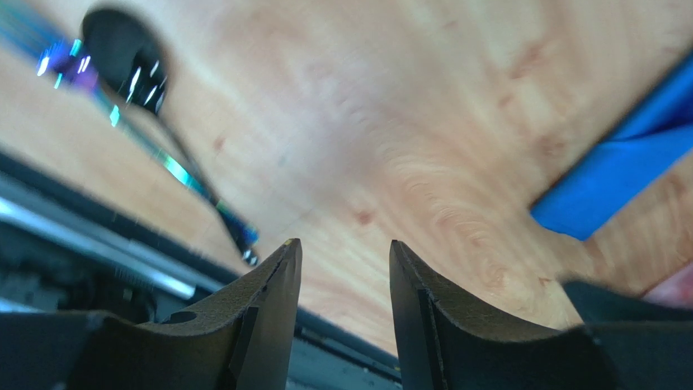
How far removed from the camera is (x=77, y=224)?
26.3cm

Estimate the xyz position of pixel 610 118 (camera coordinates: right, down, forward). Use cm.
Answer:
(22.3, -6.4, 30.4)

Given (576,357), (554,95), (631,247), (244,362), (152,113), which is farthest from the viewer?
(631,247)

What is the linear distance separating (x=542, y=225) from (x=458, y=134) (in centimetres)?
13.8

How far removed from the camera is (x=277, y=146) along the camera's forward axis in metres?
0.256

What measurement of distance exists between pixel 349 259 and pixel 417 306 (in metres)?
0.255

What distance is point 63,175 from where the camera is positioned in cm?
23.7

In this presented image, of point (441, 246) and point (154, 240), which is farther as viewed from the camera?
point (441, 246)

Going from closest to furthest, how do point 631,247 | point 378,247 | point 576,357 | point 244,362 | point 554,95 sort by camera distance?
point 576,357
point 244,362
point 554,95
point 378,247
point 631,247

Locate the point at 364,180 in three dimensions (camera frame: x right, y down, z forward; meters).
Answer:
(0.014, -0.012, 0.289)

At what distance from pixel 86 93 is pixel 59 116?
0.024 m

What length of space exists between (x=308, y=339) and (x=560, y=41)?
366 mm

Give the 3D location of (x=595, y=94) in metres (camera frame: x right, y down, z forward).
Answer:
(0.198, -0.080, 0.286)

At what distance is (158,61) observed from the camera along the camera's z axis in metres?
0.207

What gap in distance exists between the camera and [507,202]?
1.110ft

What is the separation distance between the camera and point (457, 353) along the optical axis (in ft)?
0.185

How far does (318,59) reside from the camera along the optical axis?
22.7 centimetres

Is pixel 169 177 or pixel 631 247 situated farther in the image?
pixel 631 247

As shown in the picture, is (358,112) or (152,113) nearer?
(152,113)

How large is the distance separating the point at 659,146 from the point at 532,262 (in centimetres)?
16.3

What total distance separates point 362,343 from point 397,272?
1.144 feet

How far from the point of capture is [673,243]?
17.46 inches

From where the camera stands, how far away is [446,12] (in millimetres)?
226
